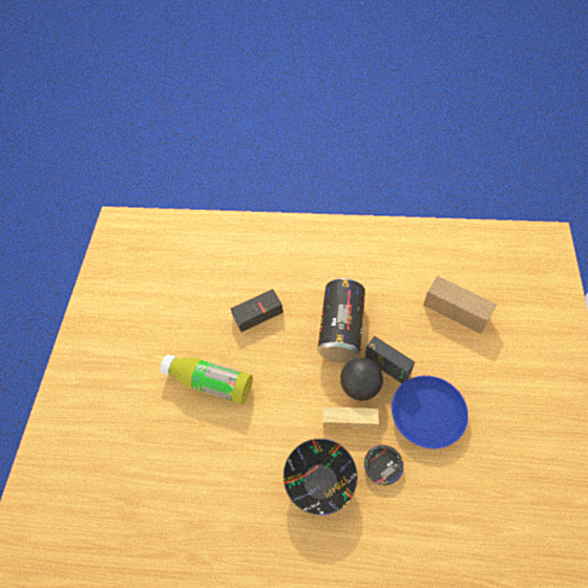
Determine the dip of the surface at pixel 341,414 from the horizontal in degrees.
0
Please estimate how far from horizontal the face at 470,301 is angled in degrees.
0
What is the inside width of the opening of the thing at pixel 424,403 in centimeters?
11
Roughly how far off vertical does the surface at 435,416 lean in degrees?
90
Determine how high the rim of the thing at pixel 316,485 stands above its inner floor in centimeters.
4
